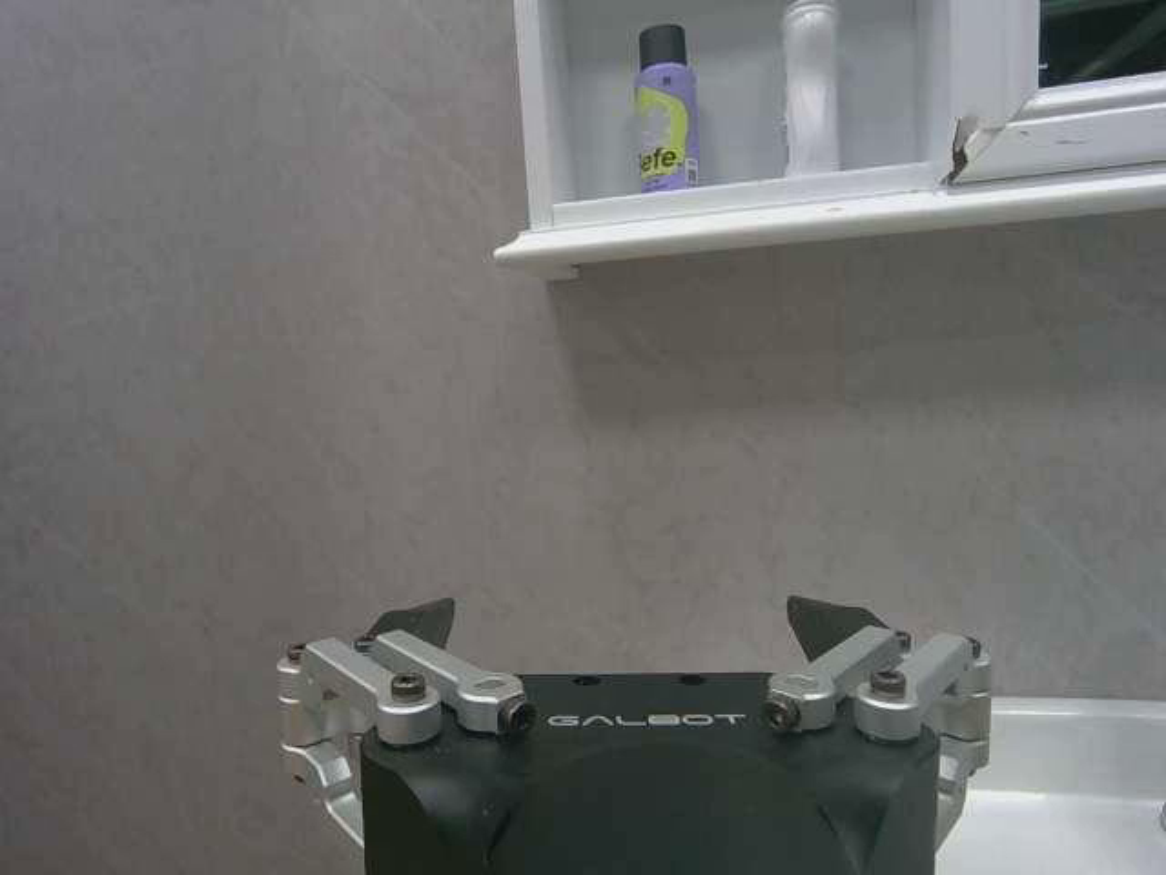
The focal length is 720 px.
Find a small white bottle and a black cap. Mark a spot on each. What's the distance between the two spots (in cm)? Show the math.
Small white bottle: at (808, 41), depth ≈ 47.5 cm
Black cap: at (662, 44), depth ≈ 49.7 cm
Gap across the image ≈ 9.6 cm
Depth gap = 49.7 - 47.5 = 2.2 cm
Distance = √(gap across the image² + depth gap²) = √(9.6² + 2.2²) = 9.8 cm
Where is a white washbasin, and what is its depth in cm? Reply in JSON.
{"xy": [1066, 801], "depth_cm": 52.8}
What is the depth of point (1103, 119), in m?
0.407
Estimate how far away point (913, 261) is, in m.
0.541
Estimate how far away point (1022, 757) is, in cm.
54.1
